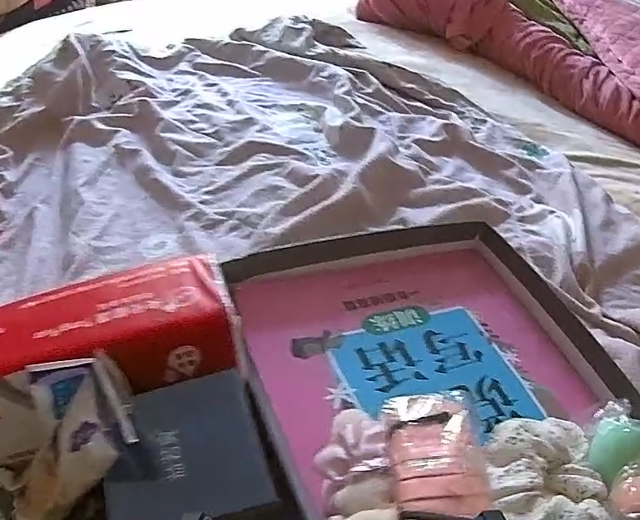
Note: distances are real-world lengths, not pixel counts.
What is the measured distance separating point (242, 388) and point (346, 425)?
5.8cm

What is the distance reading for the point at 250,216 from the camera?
0.443m

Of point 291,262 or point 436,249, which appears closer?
point 291,262

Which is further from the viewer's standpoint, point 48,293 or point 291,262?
point 291,262

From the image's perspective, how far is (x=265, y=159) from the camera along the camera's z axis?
54.0 centimetres

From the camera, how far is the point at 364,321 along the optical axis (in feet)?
1.132

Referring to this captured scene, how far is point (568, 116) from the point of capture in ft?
2.610

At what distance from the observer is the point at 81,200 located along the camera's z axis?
0.454 m

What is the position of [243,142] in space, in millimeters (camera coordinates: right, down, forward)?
(-85, -134, 563)

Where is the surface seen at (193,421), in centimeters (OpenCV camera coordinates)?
(-5.8, 7.1, 21.8)

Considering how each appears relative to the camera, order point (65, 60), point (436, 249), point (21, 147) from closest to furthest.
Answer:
point (436, 249), point (21, 147), point (65, 60)

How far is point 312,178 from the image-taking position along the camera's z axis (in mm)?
484

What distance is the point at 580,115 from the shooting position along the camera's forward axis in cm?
81.0

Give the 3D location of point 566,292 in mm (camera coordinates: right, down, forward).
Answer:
(203, 19, 390)

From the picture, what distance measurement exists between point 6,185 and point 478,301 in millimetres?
501

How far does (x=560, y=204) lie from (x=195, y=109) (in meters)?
0.456

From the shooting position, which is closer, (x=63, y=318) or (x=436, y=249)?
(x=63, y=318)

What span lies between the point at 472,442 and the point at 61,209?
427mm

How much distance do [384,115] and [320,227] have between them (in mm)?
293

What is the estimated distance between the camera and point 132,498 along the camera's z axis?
0.189 m

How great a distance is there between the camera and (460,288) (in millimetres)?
380

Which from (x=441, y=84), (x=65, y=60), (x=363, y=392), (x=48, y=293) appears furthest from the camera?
(x=441, y=84)

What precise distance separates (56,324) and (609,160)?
2.371ft
